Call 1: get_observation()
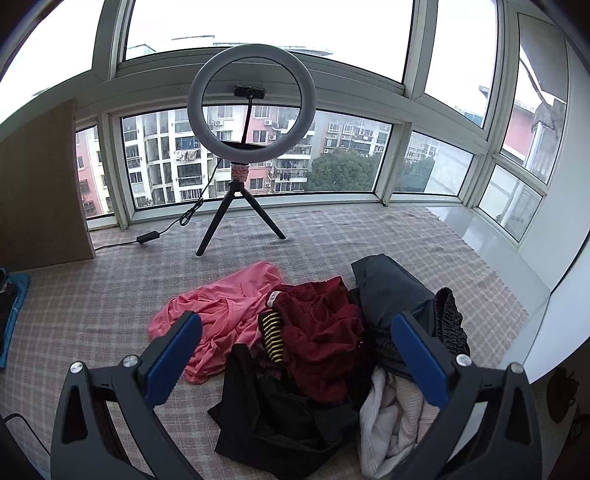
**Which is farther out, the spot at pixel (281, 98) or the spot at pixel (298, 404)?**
the spot at pixel (281, 98)

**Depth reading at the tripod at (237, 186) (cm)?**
47.8 cm

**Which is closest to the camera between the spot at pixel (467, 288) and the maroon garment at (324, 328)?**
the maroon garment at (324, 328)

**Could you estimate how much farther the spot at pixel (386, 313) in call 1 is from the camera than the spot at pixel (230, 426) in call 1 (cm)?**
9.3 cm

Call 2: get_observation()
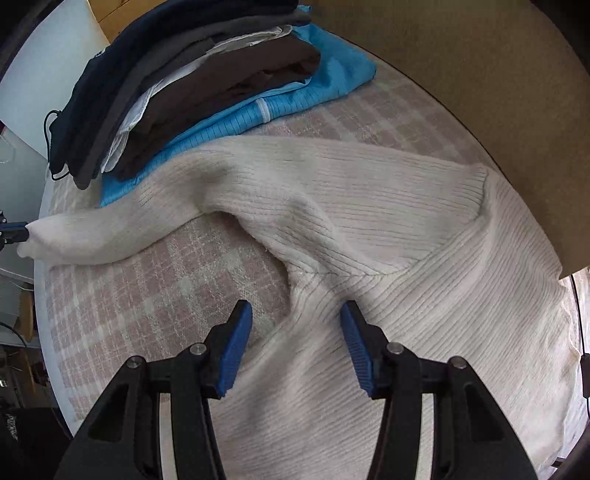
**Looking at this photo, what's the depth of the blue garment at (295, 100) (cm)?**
15.7 cm

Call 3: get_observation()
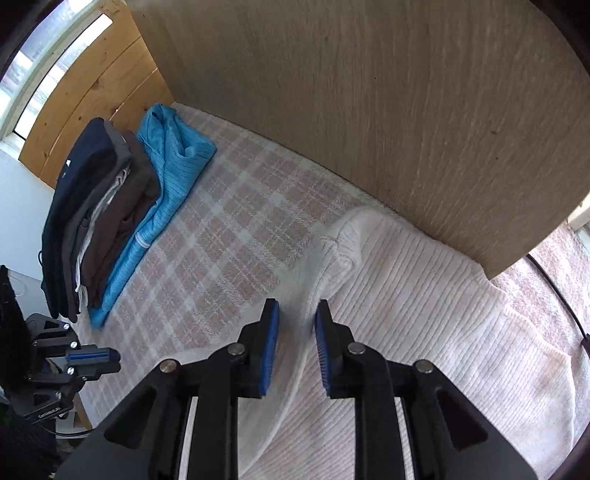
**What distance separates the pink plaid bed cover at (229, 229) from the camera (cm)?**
18.0 cm

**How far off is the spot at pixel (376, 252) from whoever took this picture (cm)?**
14.0 cm

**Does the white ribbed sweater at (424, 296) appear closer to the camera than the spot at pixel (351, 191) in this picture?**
yes

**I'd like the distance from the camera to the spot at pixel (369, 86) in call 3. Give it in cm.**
9.8 cm

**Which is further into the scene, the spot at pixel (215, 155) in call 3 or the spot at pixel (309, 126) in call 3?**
the spot at pixel (215, 155) in call 3

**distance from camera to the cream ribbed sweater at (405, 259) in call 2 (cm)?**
12.2 cm

